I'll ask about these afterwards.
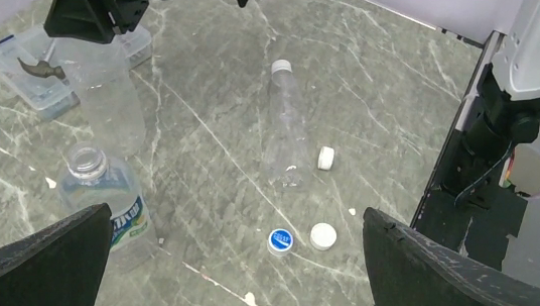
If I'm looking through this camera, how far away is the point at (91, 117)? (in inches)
20.2 inches.
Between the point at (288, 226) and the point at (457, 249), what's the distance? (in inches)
Just about 8.5 inches.
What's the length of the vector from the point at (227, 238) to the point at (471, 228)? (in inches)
approx 12.4 inches
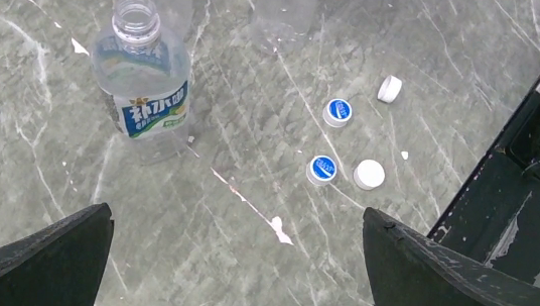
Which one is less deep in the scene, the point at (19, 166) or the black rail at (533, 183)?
Should be the point at (19, 166).
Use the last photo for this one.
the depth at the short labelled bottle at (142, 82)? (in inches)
The depth is 12.2 inches.
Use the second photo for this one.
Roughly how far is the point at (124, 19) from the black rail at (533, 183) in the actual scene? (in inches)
Around 19.4 inches, point to point.
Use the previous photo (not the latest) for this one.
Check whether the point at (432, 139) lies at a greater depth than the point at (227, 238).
yes
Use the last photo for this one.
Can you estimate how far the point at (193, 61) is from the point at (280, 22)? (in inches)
About 4.4 inches, straight-line.
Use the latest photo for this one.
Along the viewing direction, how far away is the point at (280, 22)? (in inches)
Depth: 20.2 inches.
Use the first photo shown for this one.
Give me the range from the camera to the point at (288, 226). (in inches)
It's 21.5 inches away.
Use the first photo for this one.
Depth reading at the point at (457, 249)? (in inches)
That's 21.7 inches.
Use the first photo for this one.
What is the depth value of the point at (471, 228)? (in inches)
Roughly 22.4 inches.
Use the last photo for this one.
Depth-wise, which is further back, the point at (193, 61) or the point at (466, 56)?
I'd go with the point at (466, 56).
